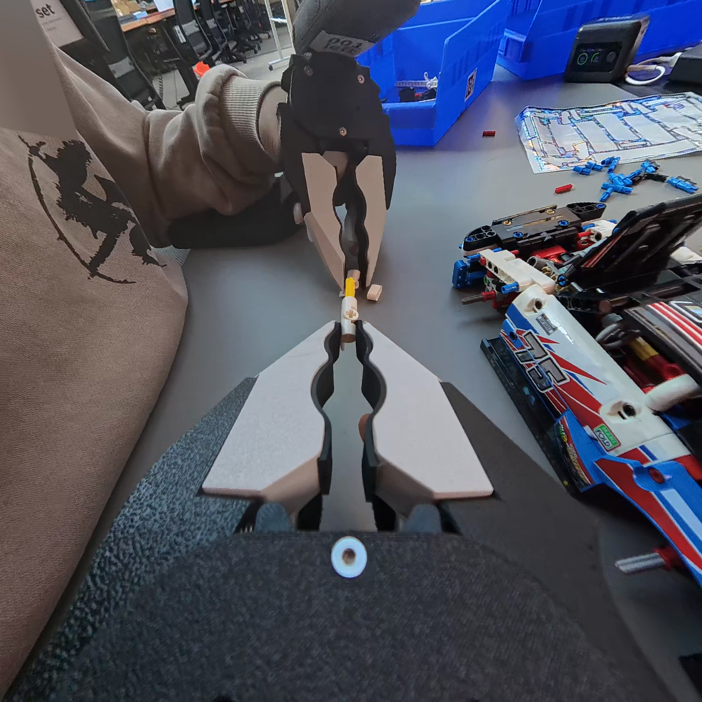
Q: Of the surface at (135, 327) and the surface at (91, 1), which lies nearer to the camera?
A: surface at (135, 327)
Q: the depth at the surface at (17, 656) in metres? Just the number.
A: 0.131
Q: Give the range difference of the surface at (379, 321) relative to the surface at (214, 498). Report lengths in metres. Just the number.
A: 0.170
